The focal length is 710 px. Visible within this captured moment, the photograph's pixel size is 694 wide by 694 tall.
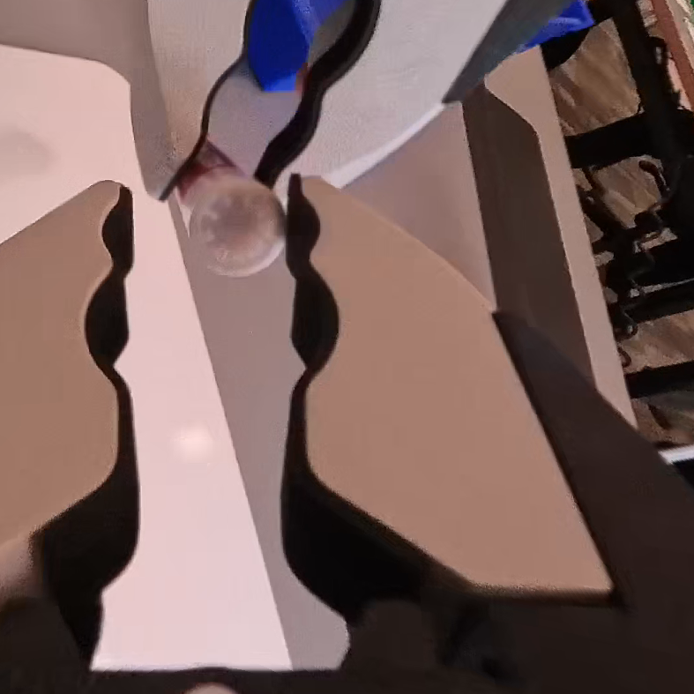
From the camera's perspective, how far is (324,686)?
0.188 feet

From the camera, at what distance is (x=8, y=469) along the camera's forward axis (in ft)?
0.230

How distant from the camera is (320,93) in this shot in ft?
0.476

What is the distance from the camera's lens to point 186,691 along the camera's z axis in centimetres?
5.5

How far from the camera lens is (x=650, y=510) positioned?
79mm

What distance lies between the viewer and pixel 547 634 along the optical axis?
0.068m

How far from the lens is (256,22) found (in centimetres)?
34.4

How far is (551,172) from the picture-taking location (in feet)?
2.257

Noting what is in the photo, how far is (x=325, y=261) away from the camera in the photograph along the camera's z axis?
0.104 metres
